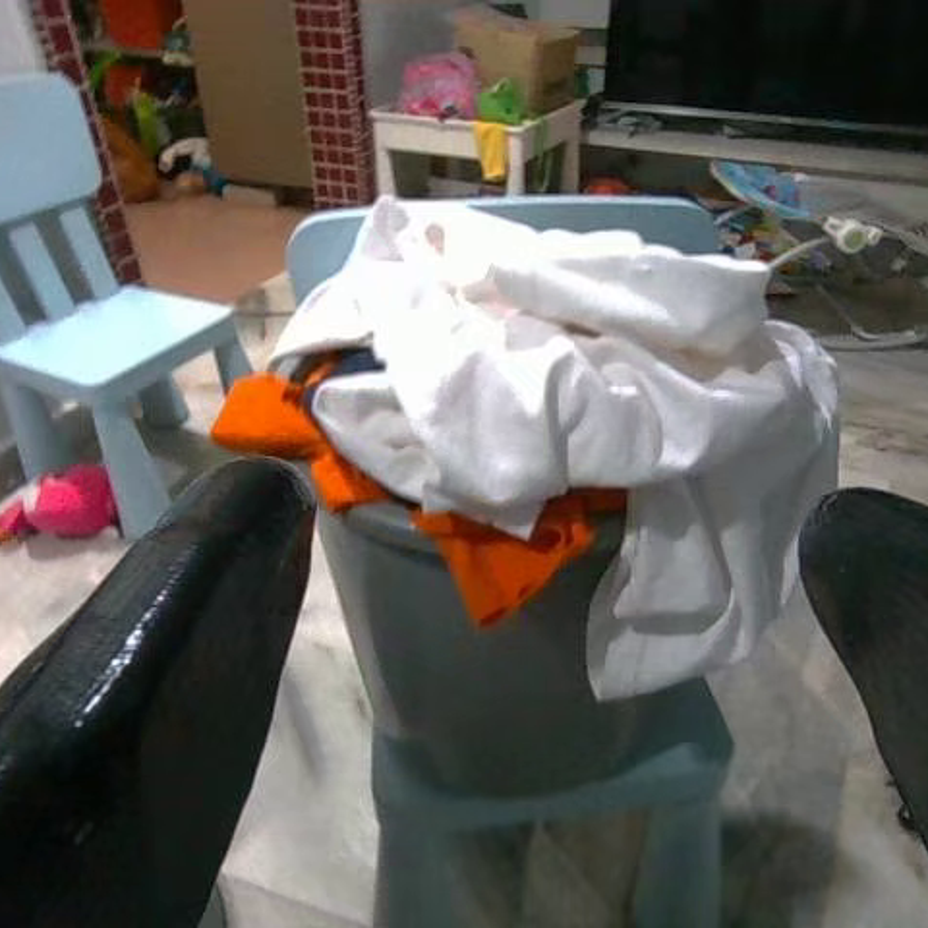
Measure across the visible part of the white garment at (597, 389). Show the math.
Physical size ≈ 16.4 cm
Endpoints: (476, 518), (723, 257)
Size in pixels = √((723 - 476)² + (518 - 257)²) = 359 px
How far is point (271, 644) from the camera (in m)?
0.08
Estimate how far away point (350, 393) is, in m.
0.38
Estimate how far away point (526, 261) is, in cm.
37.7
